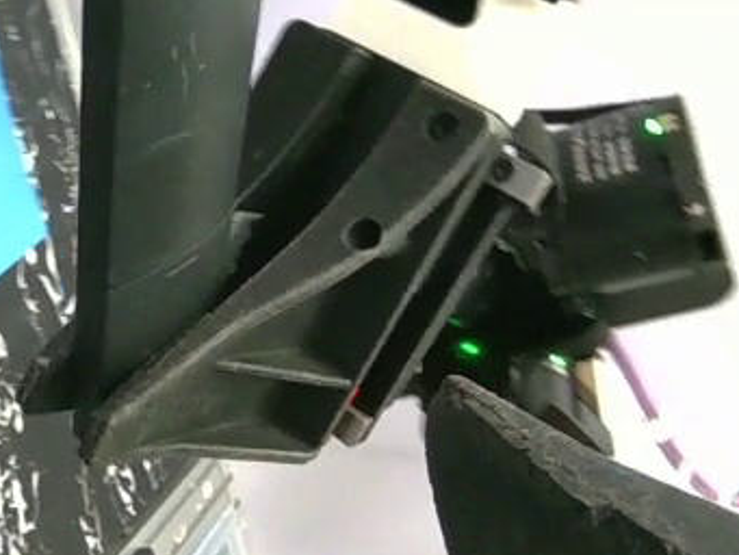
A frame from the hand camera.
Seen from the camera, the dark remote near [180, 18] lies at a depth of 152 millimetres.
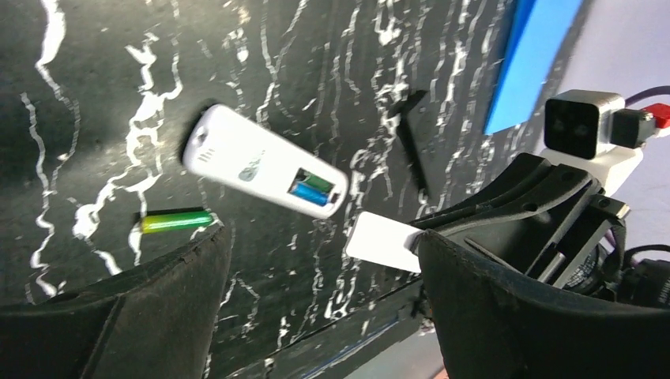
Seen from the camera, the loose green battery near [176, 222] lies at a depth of 214 millimetres.
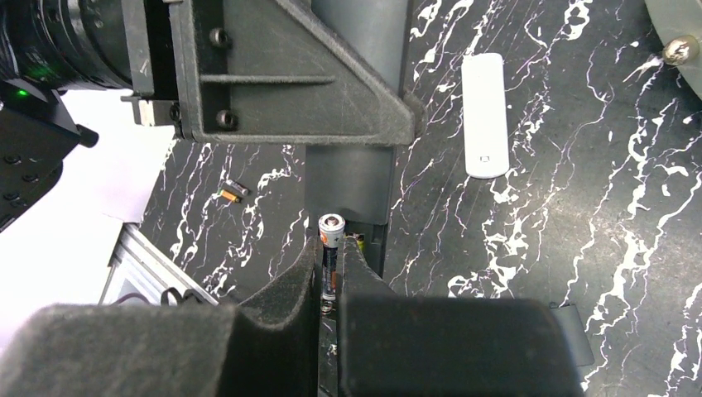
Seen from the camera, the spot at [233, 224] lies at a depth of 573 millimetres.
